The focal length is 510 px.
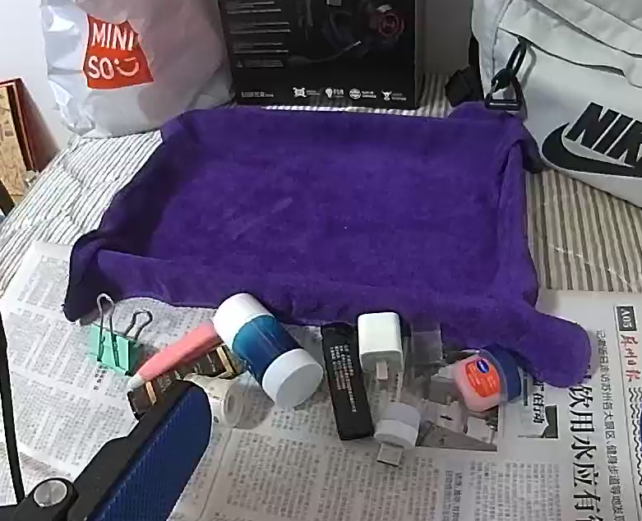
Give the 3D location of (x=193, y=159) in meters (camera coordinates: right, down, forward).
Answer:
(-0.129, -0.098, 0.486)

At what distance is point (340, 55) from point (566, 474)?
436 mm

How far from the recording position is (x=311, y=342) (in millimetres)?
336

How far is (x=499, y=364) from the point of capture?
0.276 meters

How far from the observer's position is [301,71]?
0.521 meters

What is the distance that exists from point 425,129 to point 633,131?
0.185m

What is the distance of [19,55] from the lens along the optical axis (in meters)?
0.718

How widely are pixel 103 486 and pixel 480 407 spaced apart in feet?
0.793

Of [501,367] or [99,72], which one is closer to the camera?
[501,367]

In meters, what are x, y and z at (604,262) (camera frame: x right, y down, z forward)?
(0.214, 0.003, 0.341)

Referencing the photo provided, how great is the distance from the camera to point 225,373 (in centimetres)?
32.3

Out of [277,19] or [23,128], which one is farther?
[23,128]

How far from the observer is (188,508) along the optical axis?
263 millimetres

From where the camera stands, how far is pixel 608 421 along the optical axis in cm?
25.5

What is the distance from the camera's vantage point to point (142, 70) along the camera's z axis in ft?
1.575

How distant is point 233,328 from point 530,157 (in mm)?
286

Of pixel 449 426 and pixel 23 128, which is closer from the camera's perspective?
pixel 449 426
